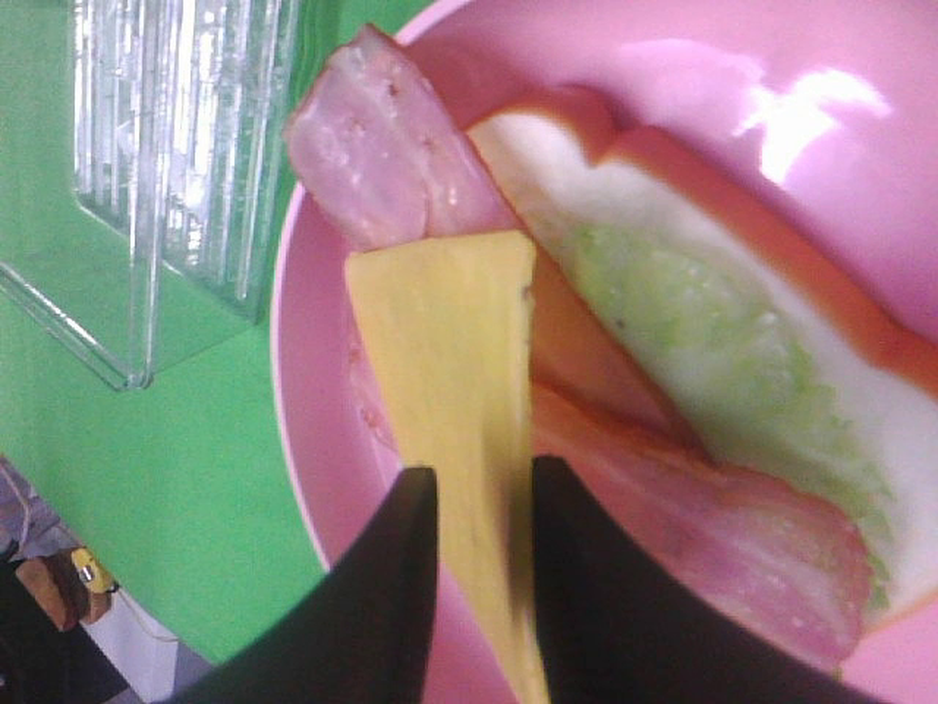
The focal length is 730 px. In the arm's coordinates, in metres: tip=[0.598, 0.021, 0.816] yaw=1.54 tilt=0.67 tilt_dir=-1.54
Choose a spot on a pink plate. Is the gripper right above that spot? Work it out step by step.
Pink plate: at (809, 96)
Where the gripper would land: (570, 433)
Error right in the picture ≈ 0.024 m
Error up in the picture ≈ 0.063 m
Picture right, in the arm's axes = (cos(yaw), sin(yaw)) = (cos(1.54), sin(1.54)) = (0.031, 1.000)
Picture up, in the arm's axes = (-sin(yaw), cos(yaw)) = (-1.000, 0.031)
Move = error right × picture right + error up × picture up = 0.024 × (0.031, 1.000) + 0.063 × (-1.000, 0.031) = (-0.062, 0.026) m
Target = tip + move = (0.598, 0.021) + (-0.062, 0.026) = (0.536, 0.047) m
Distance to move = √((-0.062)² + 0.026²) = 0.067 m
Lined up (within 0.02 m)? 0.067 ≥ 0.02, so no
